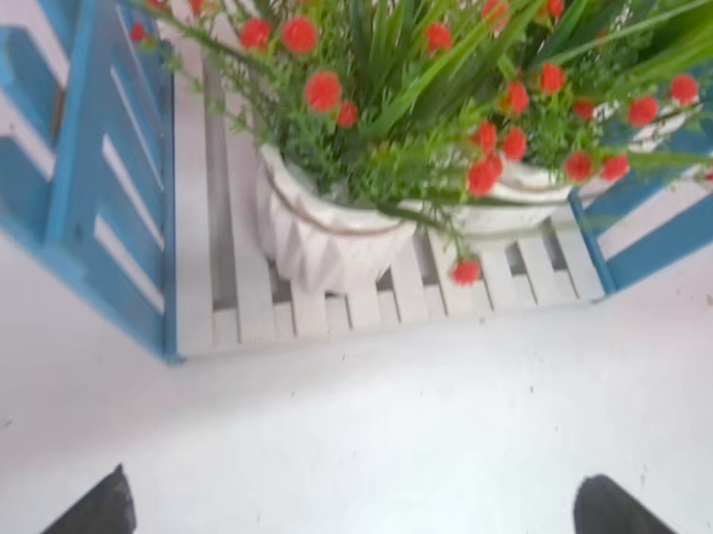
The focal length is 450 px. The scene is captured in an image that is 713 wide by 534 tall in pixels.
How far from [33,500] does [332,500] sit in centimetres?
14.5

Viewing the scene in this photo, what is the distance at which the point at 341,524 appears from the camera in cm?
24.1

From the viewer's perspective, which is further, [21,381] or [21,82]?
[21,381]

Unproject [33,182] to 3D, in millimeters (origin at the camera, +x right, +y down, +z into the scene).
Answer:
(-86, -21, 117)

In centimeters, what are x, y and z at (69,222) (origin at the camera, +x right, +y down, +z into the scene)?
(-8.1, -1.2, 12.6)

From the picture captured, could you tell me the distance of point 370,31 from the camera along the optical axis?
15.7cm

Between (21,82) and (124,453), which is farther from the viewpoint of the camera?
(124,453)

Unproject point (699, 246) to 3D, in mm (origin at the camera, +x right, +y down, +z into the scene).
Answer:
(192, -11, 256)

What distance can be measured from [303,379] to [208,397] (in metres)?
0.053

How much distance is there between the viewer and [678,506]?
11.03 inches

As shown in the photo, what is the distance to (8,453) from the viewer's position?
0.734ft

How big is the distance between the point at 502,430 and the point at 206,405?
172mm

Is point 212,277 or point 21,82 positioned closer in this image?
point 21,82

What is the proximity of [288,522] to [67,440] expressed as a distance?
119 millimetres

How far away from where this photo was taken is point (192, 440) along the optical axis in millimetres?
241

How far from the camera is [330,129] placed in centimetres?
15.9

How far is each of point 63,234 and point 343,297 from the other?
0.173m

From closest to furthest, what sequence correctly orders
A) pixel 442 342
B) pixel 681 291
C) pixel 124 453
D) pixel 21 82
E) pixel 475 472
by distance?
pixel 21 82 → pixel 124 453 → pixel 475 472 → pixel 442 342 → pixel 681 291

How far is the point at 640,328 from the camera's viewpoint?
1.047ft

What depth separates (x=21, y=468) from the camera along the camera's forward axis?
0.729 feet

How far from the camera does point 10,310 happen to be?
24.6 centimetres

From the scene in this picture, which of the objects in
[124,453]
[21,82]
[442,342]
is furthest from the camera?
[442,342]

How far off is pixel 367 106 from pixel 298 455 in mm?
176
